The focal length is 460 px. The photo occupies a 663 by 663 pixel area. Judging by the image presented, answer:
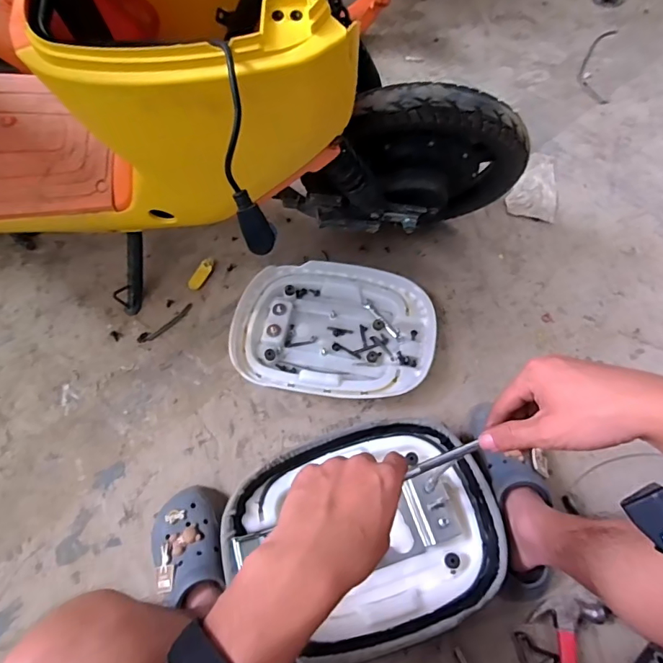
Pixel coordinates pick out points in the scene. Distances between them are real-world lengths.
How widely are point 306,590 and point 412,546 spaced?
433mm

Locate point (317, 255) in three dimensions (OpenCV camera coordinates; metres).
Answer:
(-0.029, -0.158, 0.956)

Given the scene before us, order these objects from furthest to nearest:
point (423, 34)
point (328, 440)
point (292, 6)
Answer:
point (423, 34), point (328, 440), point (292, 6)

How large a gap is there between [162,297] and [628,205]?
0.978m

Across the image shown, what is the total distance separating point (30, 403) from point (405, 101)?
0.789m

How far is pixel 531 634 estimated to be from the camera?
0.623 m

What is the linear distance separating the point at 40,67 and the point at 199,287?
50.9cm

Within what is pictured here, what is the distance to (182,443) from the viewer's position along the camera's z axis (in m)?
0.773

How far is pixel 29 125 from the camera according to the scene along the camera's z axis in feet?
2.473

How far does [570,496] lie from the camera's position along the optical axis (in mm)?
705

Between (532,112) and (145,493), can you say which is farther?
(532,112)

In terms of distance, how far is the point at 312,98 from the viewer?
1.527ft

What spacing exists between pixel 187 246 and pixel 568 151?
2.902 feet

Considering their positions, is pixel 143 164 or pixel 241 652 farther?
pixel 143 164

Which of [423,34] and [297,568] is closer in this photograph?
[297,568]

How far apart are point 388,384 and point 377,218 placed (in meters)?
0.274

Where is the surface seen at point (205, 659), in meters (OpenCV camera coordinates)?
(-0.063, 0.165, 0.231)

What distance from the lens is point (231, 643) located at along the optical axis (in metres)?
0.234

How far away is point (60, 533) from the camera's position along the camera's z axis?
711mm

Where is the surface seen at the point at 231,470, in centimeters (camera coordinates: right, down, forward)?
(-16.3, 22.7, 75.5)

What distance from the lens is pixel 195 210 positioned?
0.718 meters

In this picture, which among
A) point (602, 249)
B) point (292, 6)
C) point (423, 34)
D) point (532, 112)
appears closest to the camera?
point (292, 6)

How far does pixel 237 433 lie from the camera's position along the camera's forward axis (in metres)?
0.783
